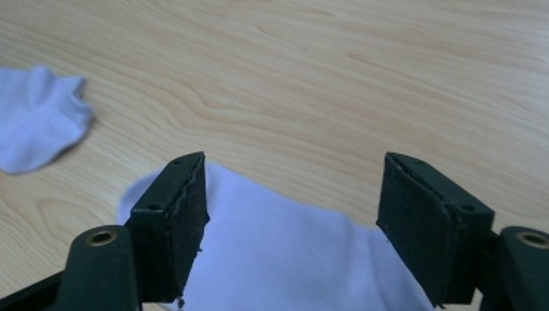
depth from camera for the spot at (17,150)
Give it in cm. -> 22.2 cm from the camera.
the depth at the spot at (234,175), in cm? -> Looks like 20.0 cm.
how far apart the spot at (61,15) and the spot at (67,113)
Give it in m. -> Somewhere around 0.174 m.
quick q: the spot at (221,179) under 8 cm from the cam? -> Nope
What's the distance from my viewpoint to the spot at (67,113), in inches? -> Its depth is about 9.4 in.
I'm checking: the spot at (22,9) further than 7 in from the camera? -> Yep
